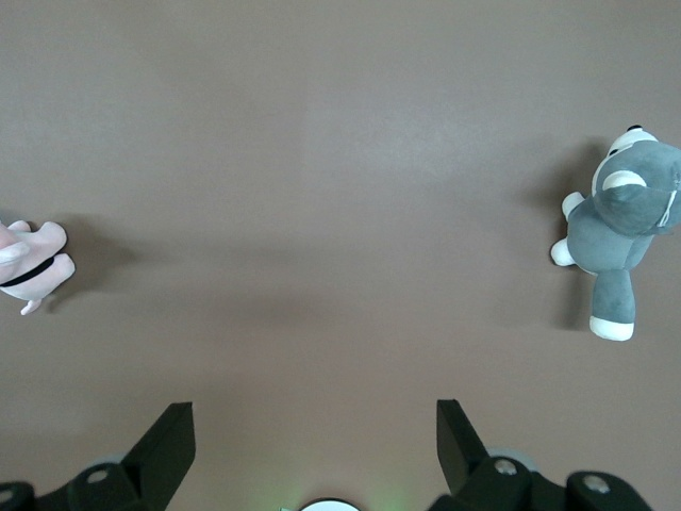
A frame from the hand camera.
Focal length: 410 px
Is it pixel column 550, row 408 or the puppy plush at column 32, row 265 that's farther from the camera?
pixel column 550, row 408

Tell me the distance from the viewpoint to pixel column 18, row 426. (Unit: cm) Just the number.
68.9

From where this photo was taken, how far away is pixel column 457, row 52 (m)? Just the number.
0.587

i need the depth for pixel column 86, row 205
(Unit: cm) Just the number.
62.8

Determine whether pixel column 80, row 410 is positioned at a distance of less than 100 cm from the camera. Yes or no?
yes

